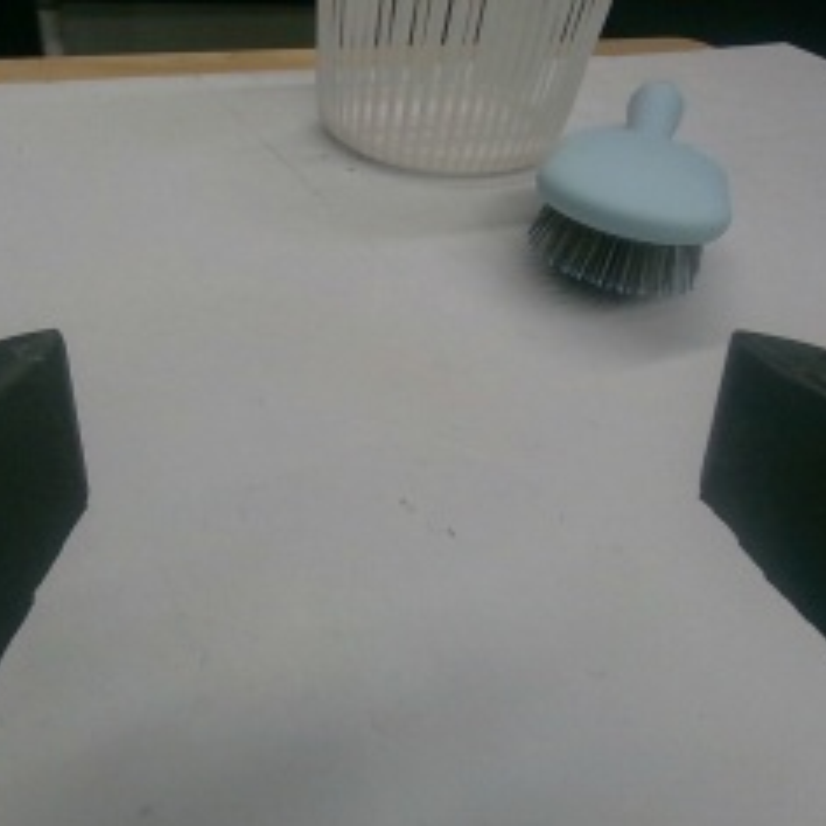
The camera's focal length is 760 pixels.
To grasp the brush, the gripper must open about 7.3 centimeters.
Seen from the camera, of the brush and the handle @ [652, 117] the further one is the handle.
